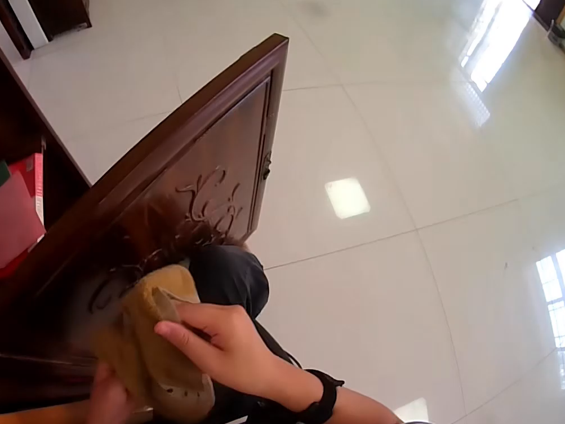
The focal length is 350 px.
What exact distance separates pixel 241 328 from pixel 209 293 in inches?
12.84

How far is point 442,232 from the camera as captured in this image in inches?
81.53

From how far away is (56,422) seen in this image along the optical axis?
406 mm

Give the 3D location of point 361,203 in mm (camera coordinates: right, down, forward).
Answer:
(944, -112, 4071)

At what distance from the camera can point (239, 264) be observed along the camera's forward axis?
613 millimetres

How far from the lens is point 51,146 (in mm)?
770

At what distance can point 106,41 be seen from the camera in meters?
1.773

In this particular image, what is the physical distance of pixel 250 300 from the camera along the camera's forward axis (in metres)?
0.591

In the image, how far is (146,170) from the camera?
1.212ft

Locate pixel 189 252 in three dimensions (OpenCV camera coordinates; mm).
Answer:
(-188, 81, 680)

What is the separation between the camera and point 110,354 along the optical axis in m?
0.288

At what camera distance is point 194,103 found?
15.90 inches

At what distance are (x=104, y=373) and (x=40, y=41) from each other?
84.42 inches

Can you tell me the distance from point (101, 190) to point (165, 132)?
102 mm

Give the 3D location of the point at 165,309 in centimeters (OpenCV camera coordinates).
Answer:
(-9.8, 8.3, 27.6)
